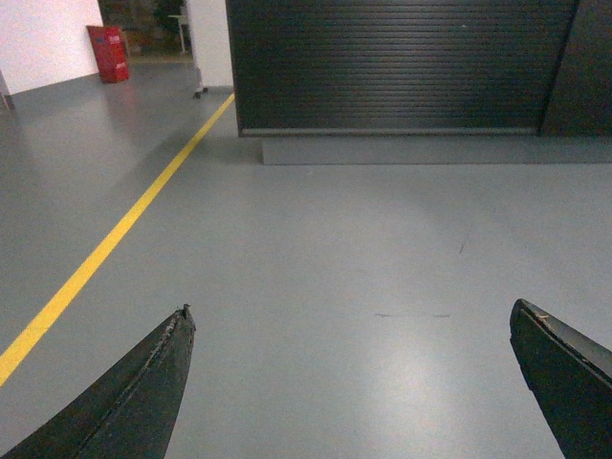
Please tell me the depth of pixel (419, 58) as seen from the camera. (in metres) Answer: 1.61
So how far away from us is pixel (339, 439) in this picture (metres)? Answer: 0.68
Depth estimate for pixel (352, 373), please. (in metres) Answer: 0.79
